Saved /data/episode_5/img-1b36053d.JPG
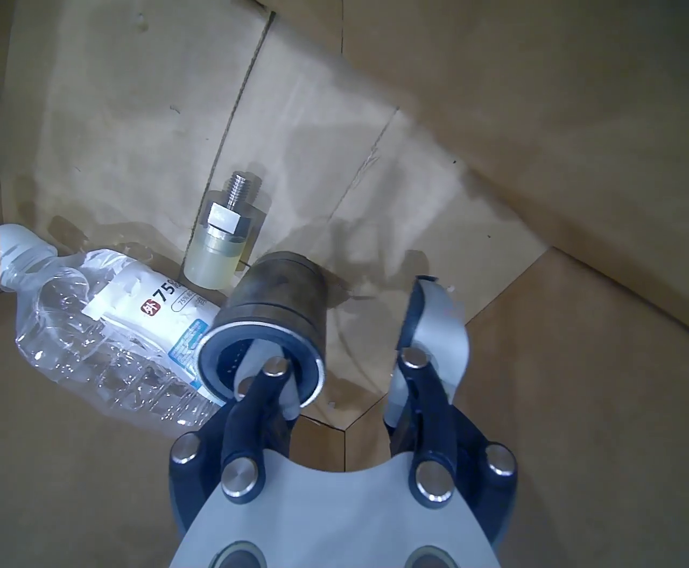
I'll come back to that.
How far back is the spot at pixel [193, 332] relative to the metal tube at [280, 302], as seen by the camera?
About 3.1 centimetres.
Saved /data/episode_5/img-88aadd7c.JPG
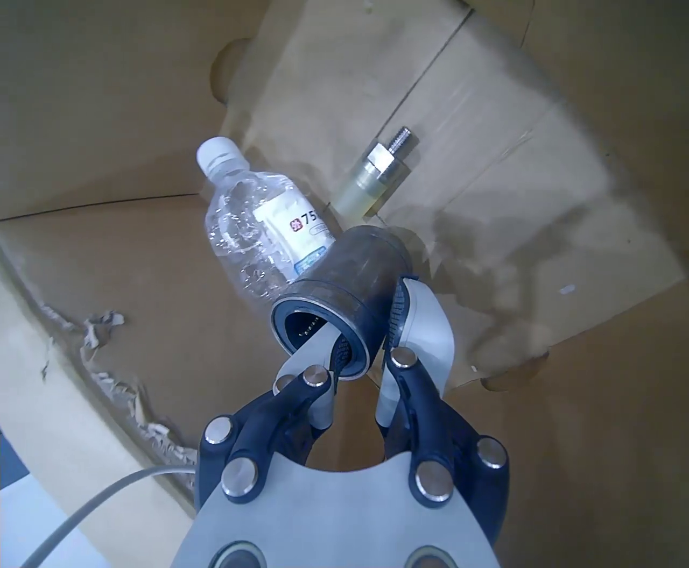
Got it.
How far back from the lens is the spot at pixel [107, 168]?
Roughly 17.3 centimetres.
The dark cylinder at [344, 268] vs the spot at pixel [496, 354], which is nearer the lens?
It looks like the dark cylinder at [344, 268] is nearer.
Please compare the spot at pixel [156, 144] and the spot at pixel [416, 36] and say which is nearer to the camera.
The spot at pixel [416, 36] is the nearer one.
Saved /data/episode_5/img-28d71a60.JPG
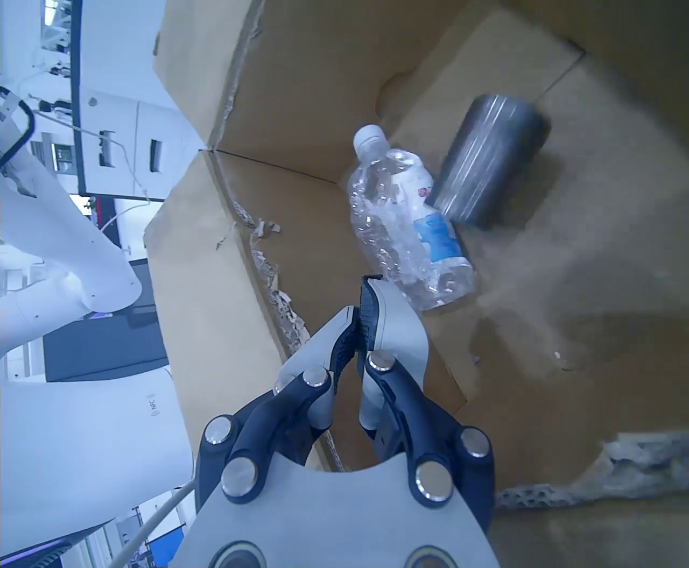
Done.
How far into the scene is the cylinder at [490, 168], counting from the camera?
16.1 centimetres.
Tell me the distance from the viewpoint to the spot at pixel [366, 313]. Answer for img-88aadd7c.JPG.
Its depth is about 12.1 centimetres.
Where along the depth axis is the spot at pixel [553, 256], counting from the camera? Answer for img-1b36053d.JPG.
That's 14.4 centimetres.
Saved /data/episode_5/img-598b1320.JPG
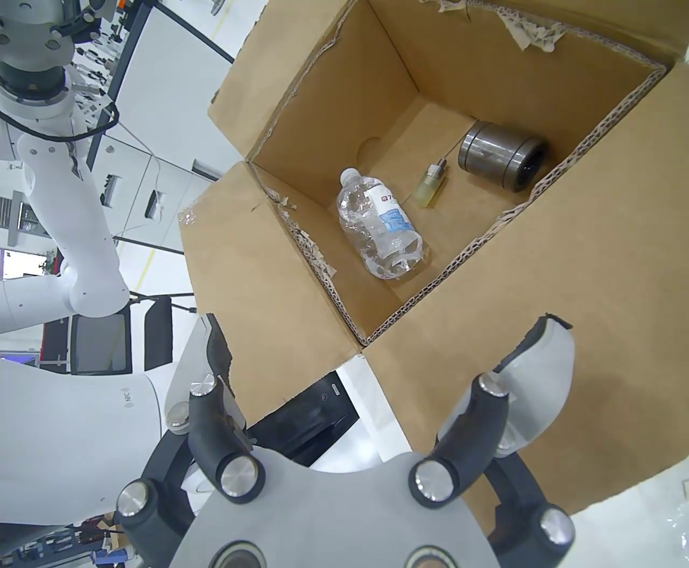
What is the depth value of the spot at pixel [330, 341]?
Looks like 20.2 centimetres.
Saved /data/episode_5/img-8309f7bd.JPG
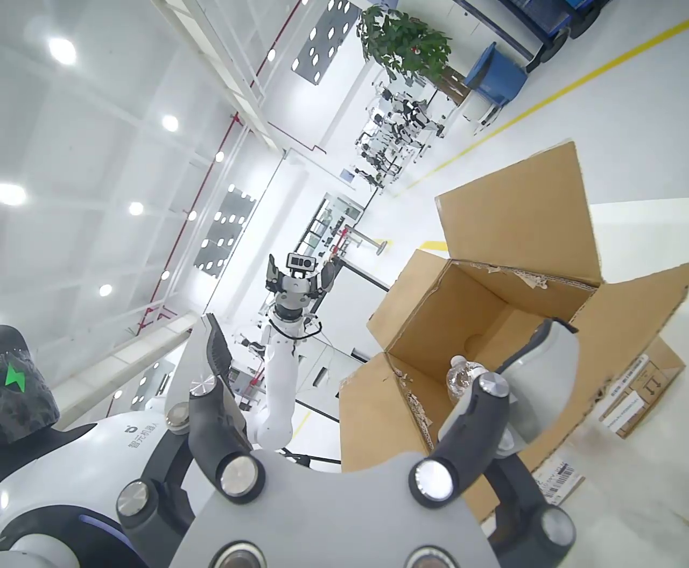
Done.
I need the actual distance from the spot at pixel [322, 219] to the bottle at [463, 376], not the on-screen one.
Roughly 496.9 centimetres.
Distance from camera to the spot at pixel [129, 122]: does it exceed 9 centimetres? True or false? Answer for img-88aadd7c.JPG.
true
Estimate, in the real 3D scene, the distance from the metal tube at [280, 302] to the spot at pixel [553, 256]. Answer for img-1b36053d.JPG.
I get 15.6 centimetres.
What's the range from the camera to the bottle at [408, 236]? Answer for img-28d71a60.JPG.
About 23.3 centimetres from the camera.
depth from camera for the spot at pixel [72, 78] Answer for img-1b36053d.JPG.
Its depth is about 11.0 centimetres.
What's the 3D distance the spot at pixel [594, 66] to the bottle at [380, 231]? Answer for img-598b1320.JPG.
The distance is about 23.6 centimetres.
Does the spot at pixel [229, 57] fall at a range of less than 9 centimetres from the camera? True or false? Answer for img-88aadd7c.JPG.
false
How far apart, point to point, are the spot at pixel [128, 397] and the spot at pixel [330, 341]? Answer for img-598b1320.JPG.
38.3 centimetres or so.
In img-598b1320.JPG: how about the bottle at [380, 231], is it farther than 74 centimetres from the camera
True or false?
false
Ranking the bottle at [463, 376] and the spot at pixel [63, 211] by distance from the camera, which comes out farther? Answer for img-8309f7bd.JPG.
It's the spot at pixel [63, 211].
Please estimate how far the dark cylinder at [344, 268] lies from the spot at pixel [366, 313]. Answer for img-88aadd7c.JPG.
About 2.8 centimetres, straight-line.
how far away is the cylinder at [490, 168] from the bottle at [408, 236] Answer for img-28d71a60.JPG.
Close to 8.6 centimetres.
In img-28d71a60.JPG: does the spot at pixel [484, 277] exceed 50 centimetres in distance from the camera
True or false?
false
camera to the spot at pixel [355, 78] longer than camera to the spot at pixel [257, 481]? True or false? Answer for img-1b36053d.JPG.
true
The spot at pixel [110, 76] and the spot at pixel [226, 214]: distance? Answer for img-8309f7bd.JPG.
287.5 centimetres
